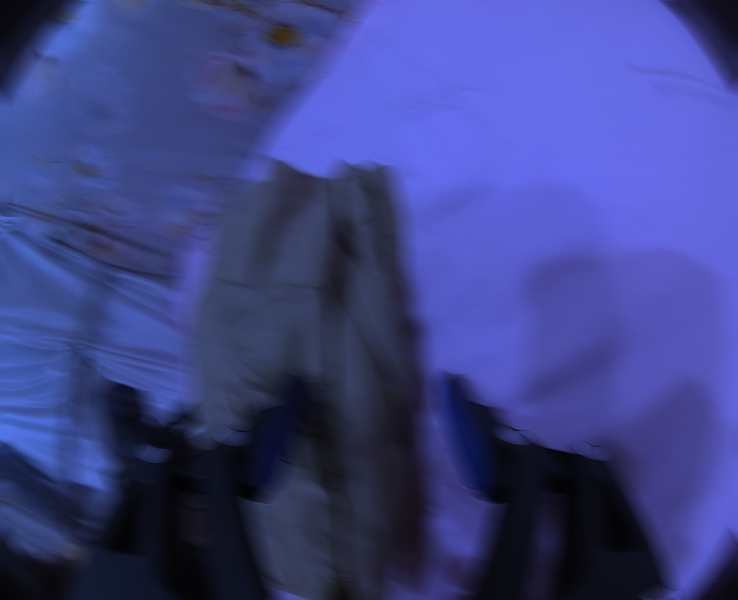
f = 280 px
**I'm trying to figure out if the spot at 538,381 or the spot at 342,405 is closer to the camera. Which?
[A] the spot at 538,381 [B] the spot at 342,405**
A

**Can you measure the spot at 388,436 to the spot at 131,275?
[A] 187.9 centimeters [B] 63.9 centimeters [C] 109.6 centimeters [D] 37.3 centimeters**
C

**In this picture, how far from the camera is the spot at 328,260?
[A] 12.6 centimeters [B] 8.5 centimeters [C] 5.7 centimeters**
A

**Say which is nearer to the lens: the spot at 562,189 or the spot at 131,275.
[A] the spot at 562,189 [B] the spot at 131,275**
A

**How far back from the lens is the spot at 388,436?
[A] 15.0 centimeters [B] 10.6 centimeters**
B

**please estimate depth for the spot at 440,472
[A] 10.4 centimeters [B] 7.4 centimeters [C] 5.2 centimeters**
A

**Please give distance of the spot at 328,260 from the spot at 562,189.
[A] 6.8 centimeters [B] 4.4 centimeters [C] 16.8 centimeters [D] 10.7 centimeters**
D

